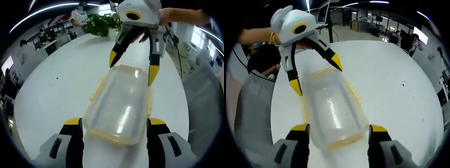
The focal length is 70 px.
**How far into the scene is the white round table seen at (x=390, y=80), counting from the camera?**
~10.3 inches.

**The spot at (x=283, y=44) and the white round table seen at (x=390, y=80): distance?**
~15.1 inches.

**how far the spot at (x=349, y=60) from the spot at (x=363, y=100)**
~8.5 inches.

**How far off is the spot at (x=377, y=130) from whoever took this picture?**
~3.1 inches.

